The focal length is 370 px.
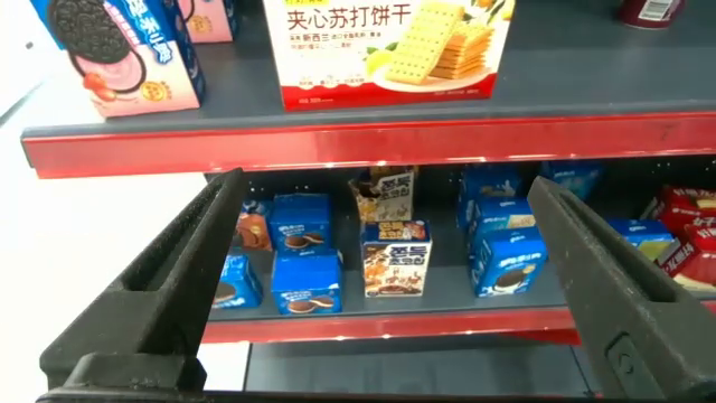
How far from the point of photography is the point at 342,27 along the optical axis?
0.30m

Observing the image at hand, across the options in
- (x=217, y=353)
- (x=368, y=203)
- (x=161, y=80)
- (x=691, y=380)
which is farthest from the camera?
(x=217, y=353)

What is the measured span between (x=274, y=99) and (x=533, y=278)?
0.53 meters

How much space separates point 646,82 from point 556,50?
96mm

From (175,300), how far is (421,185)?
2.484ft

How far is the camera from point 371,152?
0.35 metres

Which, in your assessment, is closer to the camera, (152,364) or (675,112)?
(152,364)

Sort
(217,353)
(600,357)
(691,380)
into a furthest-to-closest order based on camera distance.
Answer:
(217,353)
(600,357)
(691,380)

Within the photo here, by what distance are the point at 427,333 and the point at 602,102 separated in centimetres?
48.0

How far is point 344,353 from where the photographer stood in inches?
38.07

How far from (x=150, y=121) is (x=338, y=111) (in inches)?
7.19

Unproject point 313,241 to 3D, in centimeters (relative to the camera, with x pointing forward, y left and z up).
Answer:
(72.3, 7.7, -6.5)

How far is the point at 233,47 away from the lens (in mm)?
454

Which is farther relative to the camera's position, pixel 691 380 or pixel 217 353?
pixel 217 353

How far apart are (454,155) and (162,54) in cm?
27.7

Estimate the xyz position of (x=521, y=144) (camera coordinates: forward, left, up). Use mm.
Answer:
(348, -158, 59)

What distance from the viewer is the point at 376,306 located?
0.66m

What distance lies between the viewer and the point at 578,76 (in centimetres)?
38.6

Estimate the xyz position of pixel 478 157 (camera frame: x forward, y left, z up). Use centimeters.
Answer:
(35.1, -11.8, 4.7)

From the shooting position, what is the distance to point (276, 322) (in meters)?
0.66

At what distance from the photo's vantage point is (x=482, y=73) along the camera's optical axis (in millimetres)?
337

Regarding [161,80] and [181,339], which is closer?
[181,339]

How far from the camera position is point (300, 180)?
0.75 metres
